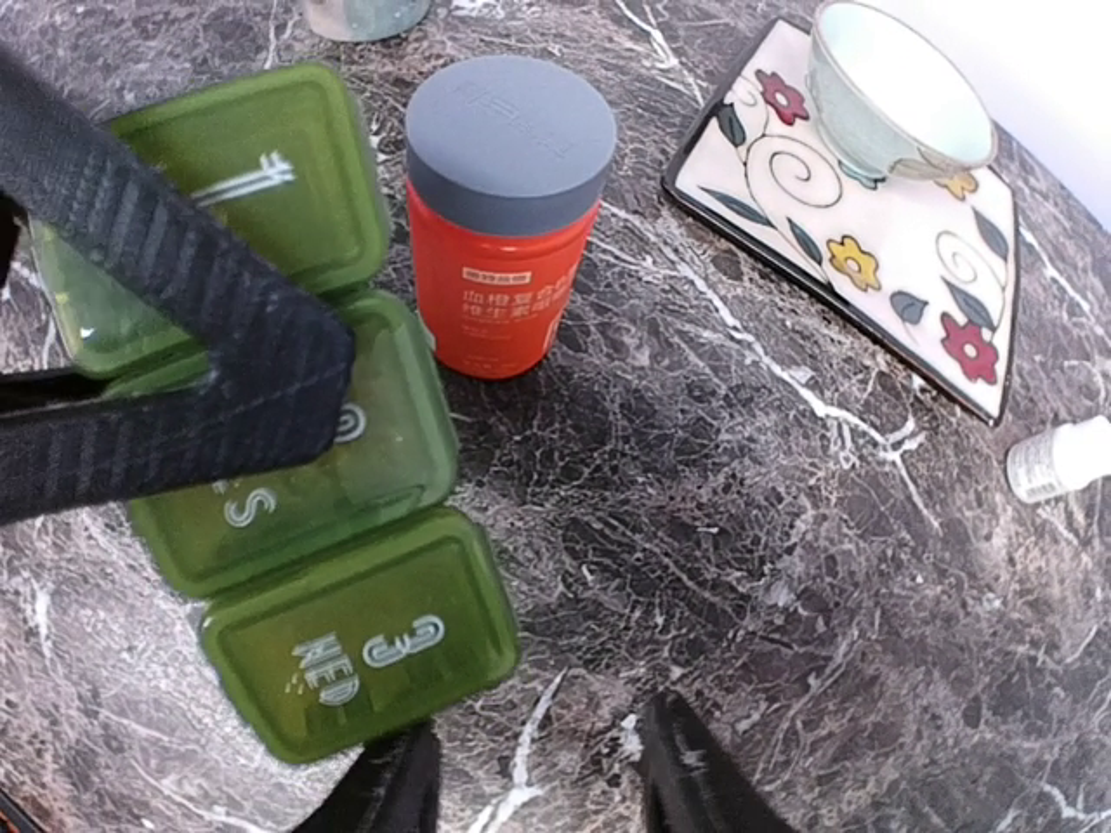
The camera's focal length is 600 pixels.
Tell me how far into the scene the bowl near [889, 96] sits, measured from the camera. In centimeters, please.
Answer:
26.7
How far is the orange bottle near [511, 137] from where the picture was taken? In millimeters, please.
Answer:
127
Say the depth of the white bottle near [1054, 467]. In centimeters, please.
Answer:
21.5
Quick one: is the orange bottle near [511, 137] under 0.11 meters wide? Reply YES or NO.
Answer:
YES
